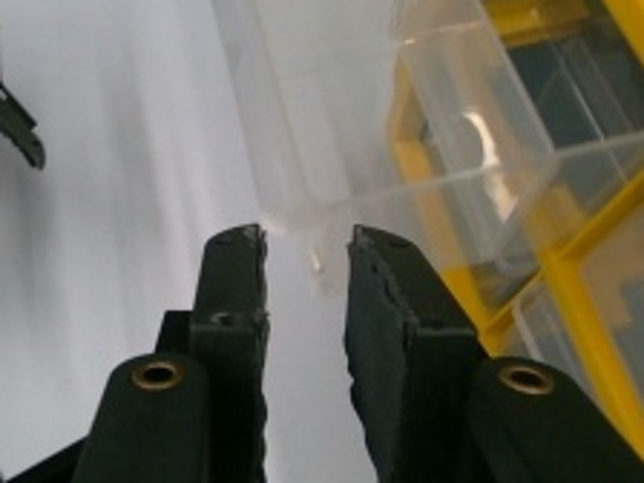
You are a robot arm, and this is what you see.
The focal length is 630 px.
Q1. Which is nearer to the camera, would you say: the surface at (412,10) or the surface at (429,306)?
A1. the surface at (429,306)

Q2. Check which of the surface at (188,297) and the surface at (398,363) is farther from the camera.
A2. the surface at (188,297)

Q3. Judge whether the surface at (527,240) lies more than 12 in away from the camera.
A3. no

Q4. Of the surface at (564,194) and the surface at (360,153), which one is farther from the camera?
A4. the surface at (360,153)

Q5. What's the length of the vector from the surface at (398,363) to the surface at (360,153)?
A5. ~13.2 in

